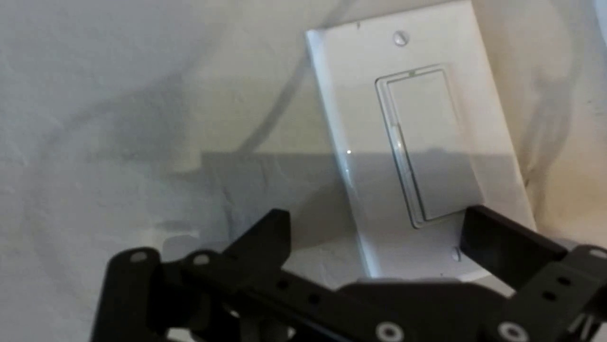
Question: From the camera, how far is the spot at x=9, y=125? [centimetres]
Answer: It's 13.9 cm away.

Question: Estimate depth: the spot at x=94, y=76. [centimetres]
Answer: Looks like 14.4 cm.

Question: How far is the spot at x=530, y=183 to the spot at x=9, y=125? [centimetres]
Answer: It's about 22.5 cm.

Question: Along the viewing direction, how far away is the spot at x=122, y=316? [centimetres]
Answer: 8.2 cm, roughly.

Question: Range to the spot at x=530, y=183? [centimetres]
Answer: Depth: 16.1 cm.

